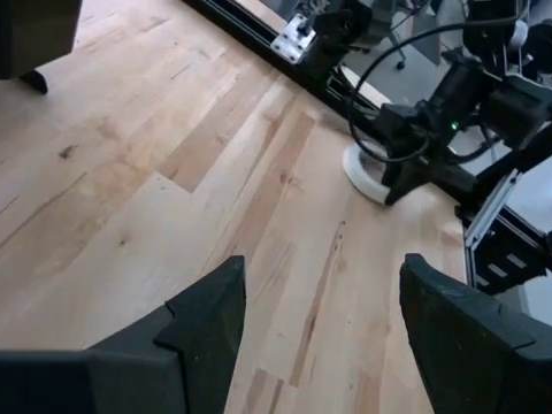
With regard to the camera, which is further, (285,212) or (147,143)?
(285,212)

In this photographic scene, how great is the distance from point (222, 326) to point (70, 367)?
0.151 feet

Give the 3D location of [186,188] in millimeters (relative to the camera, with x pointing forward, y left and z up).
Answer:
(397, 93, 20)

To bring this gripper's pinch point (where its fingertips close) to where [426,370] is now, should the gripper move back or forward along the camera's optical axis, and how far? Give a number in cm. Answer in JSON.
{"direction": "back", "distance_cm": 2.3}

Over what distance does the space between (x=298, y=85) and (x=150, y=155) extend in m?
0.326

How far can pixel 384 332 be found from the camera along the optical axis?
0.419 m

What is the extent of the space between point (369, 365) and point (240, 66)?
45.5 cm

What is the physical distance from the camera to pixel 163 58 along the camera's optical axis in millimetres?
498

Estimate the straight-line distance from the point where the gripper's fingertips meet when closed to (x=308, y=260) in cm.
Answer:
31.8

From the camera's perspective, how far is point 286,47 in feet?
2.071

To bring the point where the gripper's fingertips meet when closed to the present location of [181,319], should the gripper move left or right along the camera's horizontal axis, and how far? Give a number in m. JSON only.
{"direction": "left", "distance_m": 0.032}

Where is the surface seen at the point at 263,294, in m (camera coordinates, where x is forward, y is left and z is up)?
(0.369, 0.012, -0.087)

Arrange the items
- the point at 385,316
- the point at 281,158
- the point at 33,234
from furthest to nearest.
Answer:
the point at 281,158 → the point at 385,316 → the point at 33,234

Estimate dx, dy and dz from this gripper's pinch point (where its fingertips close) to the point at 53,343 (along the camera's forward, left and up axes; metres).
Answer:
(0.156, 0.170, -0.076)

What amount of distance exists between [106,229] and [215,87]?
0.882ft

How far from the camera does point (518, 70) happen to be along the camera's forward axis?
0.440 metres

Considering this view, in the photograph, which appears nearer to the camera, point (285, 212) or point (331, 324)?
point (331, 324)

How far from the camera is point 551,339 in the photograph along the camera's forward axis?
0.195 feet

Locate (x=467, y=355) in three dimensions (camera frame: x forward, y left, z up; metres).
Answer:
(0.070, -0.037, -0.029)

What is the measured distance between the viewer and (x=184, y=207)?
38.2 centimetres

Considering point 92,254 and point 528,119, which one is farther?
point 528,119

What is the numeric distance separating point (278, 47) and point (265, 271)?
0.408m

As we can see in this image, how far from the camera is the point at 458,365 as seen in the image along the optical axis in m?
0.073

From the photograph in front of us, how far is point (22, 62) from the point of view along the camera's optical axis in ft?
0.904

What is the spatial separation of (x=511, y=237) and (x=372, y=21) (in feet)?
1.584

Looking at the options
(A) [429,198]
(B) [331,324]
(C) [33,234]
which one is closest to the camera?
(C) [33,234]

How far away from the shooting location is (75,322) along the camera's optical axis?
27.8 cm
